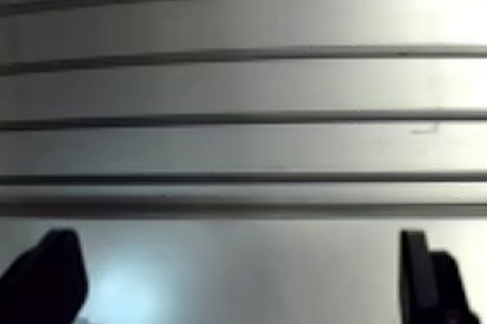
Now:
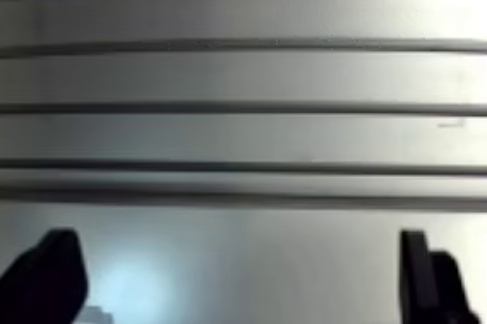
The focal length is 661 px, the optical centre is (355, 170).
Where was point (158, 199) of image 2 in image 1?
[136, 212]
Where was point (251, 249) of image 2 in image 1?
[229, 259]
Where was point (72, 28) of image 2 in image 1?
[45, 45]
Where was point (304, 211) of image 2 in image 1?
[280, 221]
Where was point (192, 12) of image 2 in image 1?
[160, 26]
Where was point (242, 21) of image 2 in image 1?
[210, 33]
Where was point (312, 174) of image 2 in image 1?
[287, 183]
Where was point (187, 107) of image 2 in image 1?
[160, 120]
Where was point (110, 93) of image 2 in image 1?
[84, 109]
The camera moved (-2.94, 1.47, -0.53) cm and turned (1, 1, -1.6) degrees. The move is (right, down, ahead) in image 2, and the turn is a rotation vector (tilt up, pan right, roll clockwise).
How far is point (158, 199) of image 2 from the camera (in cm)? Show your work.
In image 1: (136, 212)
Lens distortion: too large to triangulate
Depth by eye ≈ 52.8 cm
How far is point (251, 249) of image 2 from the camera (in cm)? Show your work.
In image 1: (229, 259)
Lens distortion: small
Corrected for the turn = (229, 259) rotated by (-1, -1, 1.6) degrees = (214, 267)
Parallax in x = 214 - 251 = -37 px
Pixels from centre = 214 - 355 = -141 px
Depth = (focal length * move right - pixels from centre * move ahead) / parallax = (661 * (-2.94) - (-141) * (-0.53)) / (-37) = (-1943.34 - 74.73) / (-37) = -2018.07 / (-37) = 54.5 cm
